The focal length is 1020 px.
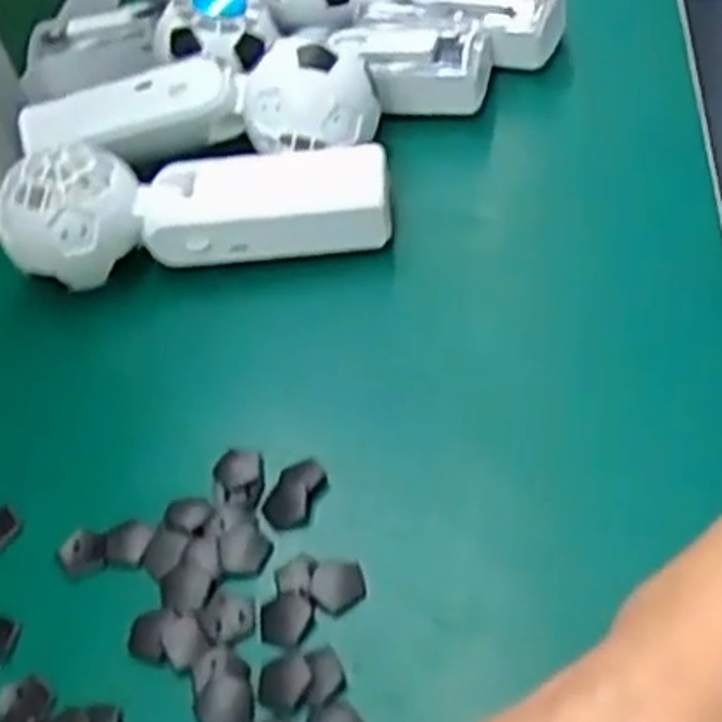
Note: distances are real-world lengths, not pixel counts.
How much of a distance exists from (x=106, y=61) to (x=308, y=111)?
17.4cm

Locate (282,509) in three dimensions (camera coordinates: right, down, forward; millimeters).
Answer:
(-29, 54, 373)

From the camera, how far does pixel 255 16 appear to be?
1.705 ft

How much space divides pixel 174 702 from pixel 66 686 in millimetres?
41

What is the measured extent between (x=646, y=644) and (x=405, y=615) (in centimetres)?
14.0

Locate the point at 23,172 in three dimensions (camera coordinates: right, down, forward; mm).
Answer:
(-145, -81, 445)

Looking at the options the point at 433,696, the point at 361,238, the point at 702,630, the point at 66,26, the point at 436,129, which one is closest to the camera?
the point at 702,630

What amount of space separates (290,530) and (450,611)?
0.218 ft

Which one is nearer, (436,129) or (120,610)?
(120,610)

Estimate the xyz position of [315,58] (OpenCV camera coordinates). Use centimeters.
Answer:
(-2.0, -13.5, 45.4)

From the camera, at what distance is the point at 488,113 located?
1.671ft

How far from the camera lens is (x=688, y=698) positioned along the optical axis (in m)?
0.193

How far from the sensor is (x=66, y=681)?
0.345 meters

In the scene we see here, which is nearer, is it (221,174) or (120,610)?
(120,610)

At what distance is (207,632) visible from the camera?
0.343 m

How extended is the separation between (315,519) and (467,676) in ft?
0.264

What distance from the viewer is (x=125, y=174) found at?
46.6 centimetres

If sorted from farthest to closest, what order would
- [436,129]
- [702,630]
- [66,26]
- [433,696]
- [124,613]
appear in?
[66,26]
[436,129]
[124,613]
[433,696]
[702,630]

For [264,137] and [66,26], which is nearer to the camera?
[264,137]

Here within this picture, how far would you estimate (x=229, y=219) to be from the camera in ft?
1.458

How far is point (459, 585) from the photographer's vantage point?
1.113 ft

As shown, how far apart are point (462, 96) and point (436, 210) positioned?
0.065 m

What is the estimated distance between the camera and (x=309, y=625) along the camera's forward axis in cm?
33.9
